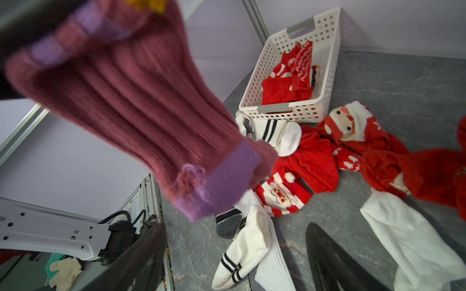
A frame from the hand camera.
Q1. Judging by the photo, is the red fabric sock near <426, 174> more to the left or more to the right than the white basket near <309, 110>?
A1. Right.

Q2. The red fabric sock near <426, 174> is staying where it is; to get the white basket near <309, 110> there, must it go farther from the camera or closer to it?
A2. Closer.

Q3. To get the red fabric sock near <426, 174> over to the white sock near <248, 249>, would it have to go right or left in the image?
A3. Left.

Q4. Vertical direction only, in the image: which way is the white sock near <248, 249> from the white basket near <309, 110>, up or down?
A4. Down.

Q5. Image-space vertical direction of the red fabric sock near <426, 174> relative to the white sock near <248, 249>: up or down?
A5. Up.

